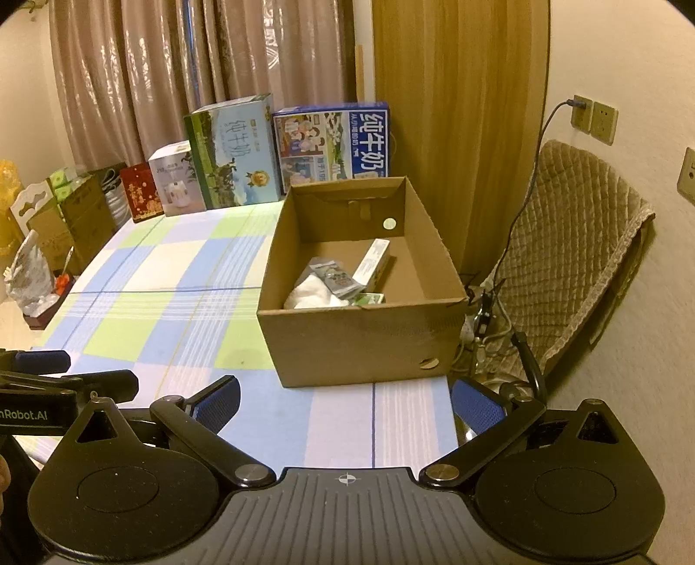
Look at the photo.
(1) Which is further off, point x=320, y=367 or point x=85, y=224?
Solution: point x=85, y=224
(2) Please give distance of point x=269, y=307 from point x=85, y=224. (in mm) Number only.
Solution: 1400
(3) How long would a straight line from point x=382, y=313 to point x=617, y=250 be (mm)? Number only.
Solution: 517
